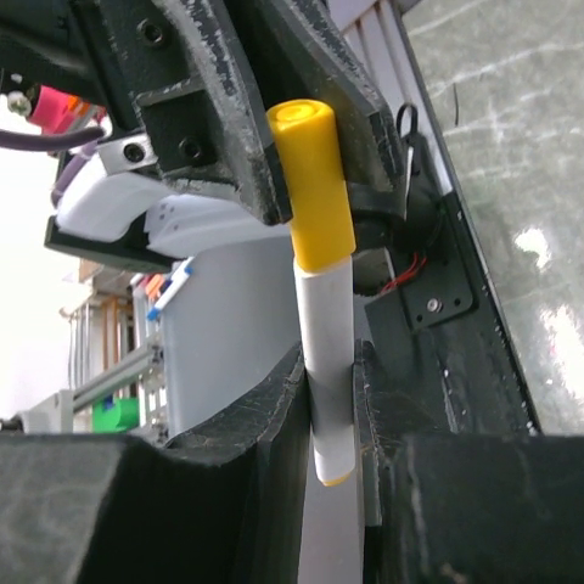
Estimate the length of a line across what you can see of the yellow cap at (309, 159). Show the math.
Real size ~ 3.3 cm
Edges: (298, 100), (330, 265)
Size in the image = sqrt((330 - 298)**2 + (265 - 100)**2) = 168 px
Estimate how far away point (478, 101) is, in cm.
45.8
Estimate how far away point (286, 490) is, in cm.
8.7
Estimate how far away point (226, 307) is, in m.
0.645
